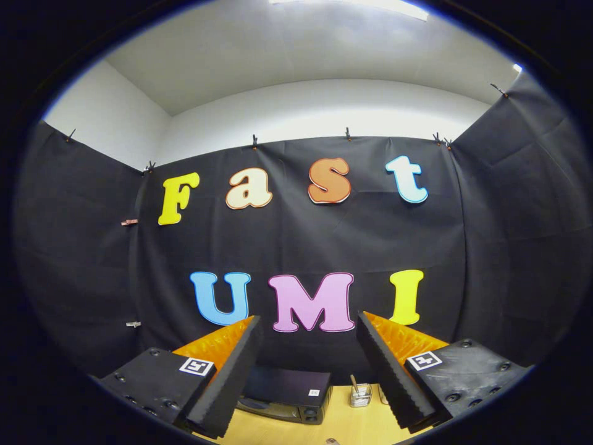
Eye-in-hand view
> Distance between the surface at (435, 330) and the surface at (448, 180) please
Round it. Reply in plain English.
That's roughly 0.89m.
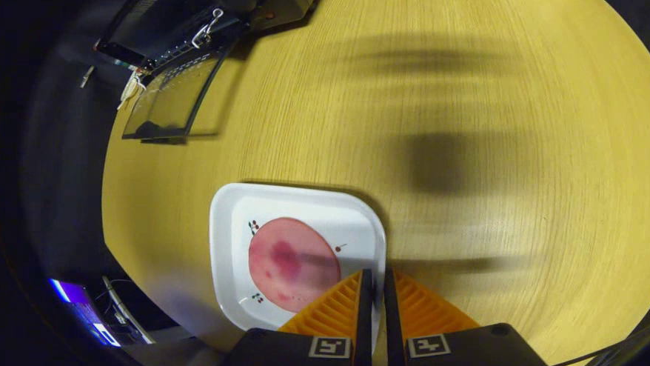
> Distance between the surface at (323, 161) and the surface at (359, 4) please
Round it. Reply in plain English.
That's roughly 0.19m.
